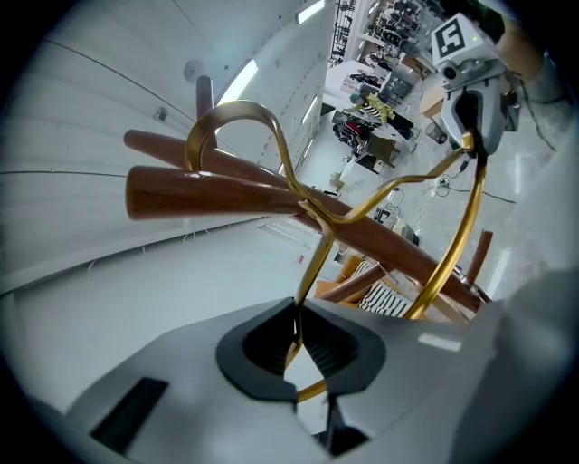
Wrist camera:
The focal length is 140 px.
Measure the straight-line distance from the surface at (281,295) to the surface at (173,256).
approximately 128.7 cm
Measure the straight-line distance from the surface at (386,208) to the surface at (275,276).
approximately 204.9 cm
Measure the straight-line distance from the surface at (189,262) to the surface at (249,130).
approximately 227.2 cm
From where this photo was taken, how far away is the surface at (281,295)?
approximately 146.8 cm
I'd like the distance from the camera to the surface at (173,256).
approximately 119.3 cm
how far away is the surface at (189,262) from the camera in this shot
approximately 125.9 cm
